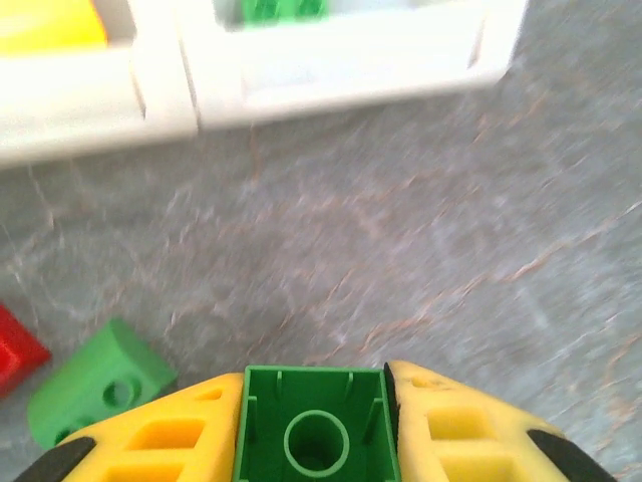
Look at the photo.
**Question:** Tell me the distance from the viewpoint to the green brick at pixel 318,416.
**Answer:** 0.08 metres.

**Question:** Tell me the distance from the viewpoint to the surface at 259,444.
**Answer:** 0.08 metres.

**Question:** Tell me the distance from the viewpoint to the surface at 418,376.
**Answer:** 0.08 metres.

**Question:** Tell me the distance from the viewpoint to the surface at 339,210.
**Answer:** 0.16 metres.

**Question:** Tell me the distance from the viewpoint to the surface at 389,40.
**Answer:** 0.14 metres.

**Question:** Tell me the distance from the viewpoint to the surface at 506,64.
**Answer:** 0.15 metres.

